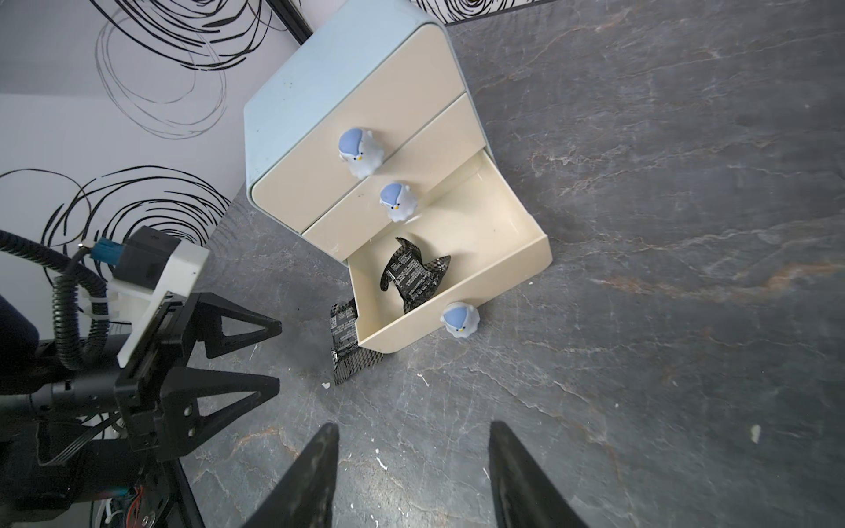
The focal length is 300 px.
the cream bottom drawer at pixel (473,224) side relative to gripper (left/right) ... right
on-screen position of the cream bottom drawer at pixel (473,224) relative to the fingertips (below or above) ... above
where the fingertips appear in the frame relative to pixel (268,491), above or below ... above
